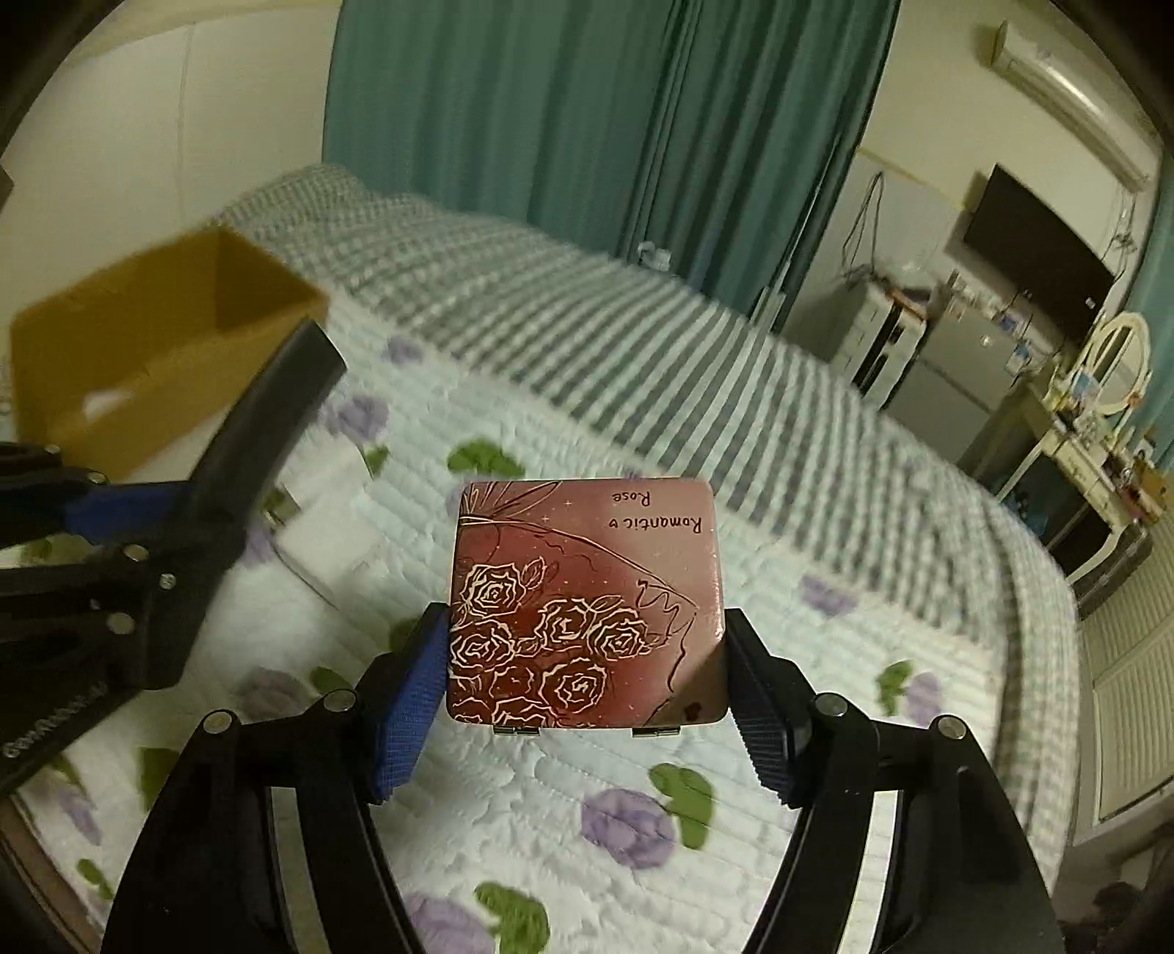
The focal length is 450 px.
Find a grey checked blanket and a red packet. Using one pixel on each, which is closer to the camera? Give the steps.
Grey checked blanket: pixel (666, 372), depth ≈ 36.1 cm
Red packet: pixel (585, 601), depth ≈ 10.7 cm
Compare the depths: 10.7 < 36.1
Closer: red packet
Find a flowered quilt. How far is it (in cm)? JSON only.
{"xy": [569, 839], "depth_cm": 15.9}
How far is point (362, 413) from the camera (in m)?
0.295
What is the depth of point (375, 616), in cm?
22.5
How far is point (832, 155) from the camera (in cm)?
130.6
